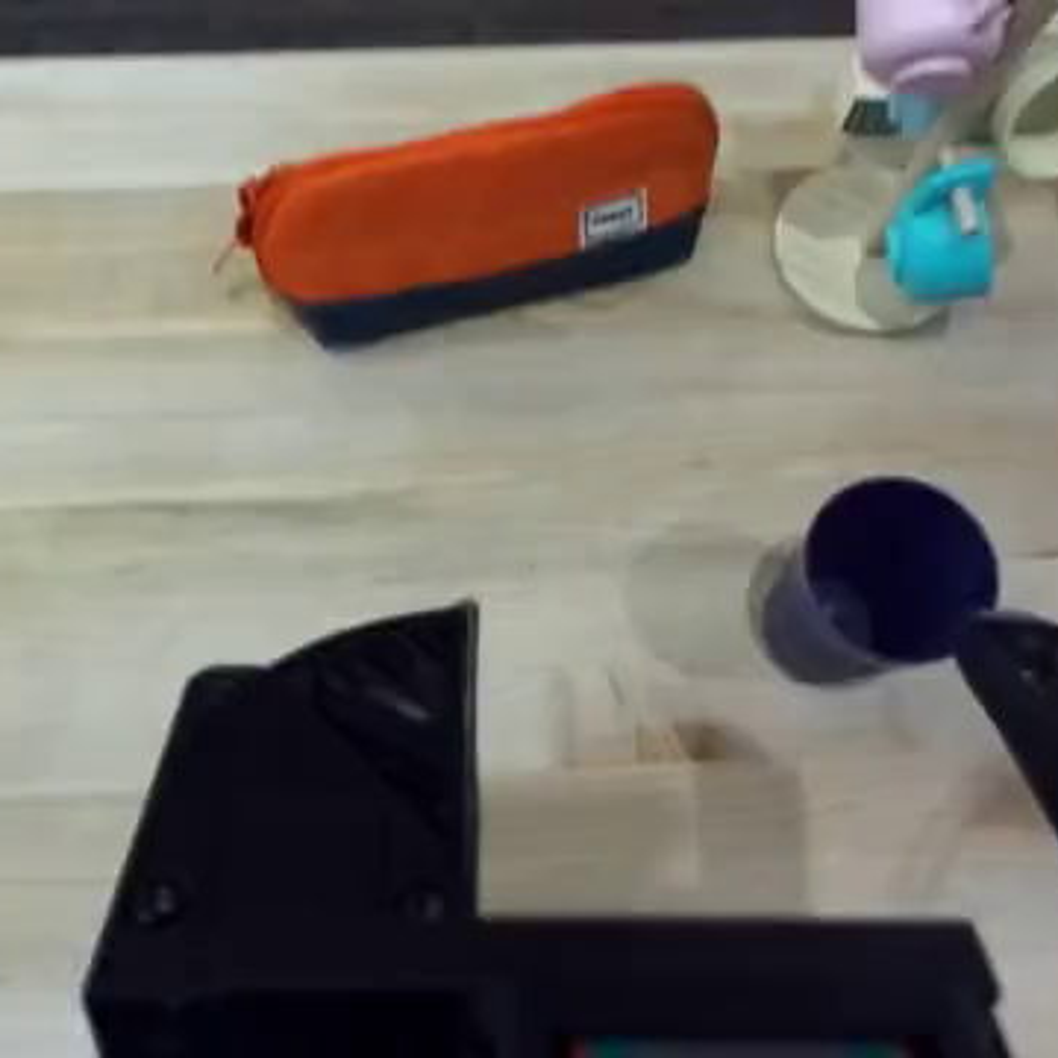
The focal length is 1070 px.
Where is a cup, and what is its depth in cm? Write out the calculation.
Position in the image: (886, 583)
Edge pixels: (810, 530), (945, 656)
Size in the image = sqrt((945 - 810)**2 + (656 - 530)**2) = 185 px
Real size ~ 7.5 cm
Distance = focal length * real size / size in the image = 1070 * 7.5 / 185 = 43.4 cm
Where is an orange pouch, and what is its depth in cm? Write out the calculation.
Position in the image: (468, 221)
Edge pixels: (260, 267), (714, 166)
Size in the image = sqrt((714 - 260)**2 + (267 - 166)**2) = 465 px
Real size ~ 23.0 cm
Distance = focal length * real size / size in the image = 1070 * 23.0 / 465 = 52.9 cm
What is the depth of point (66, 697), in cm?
49.7
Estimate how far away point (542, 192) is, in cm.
50.2
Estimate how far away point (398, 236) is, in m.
0.502
